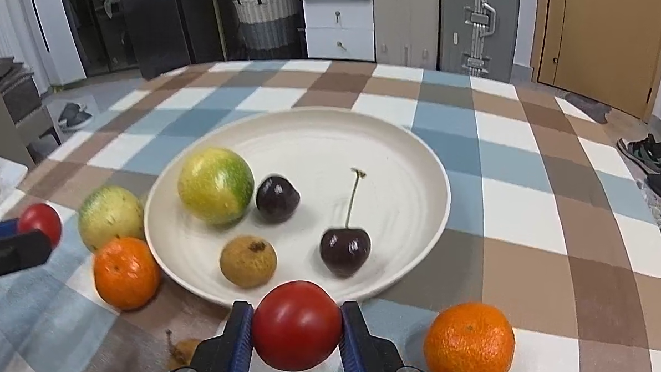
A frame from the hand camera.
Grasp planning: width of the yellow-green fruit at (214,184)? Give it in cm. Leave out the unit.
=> 4.7
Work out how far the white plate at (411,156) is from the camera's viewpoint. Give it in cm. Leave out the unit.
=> 23.3
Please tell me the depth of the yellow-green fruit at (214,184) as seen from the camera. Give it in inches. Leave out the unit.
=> 7.5
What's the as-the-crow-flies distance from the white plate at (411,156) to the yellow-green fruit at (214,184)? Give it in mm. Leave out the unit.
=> 140
